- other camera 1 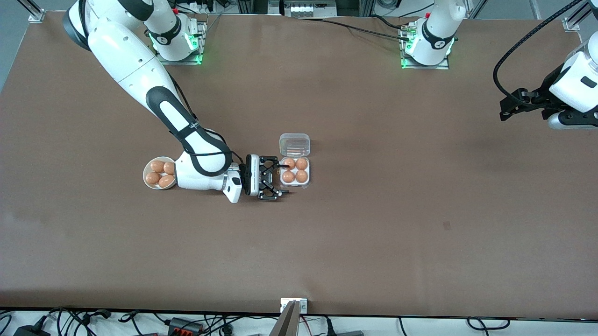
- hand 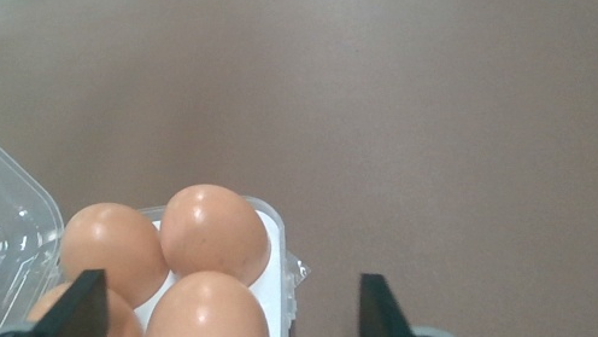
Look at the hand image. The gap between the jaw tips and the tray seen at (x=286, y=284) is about 22 millimeters.
